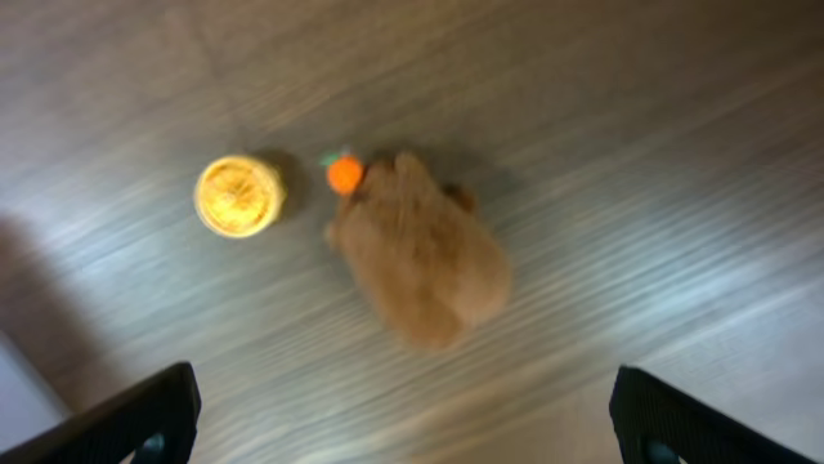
In the camera frame (x right, y down, z forward), what are the coordinates of the brown plush toy if the origin is placed at the point where the gripper's fingertips meet? Use mm.
Answer: (9, -21, 117)
In mm, how far is the yellow disc from the fingertips along x, y and z, given camera axes x right, y down, z forward? Positive values mean it lies in that axis's positive direction from the fingertips.
Answer: (-107, -60, 170)
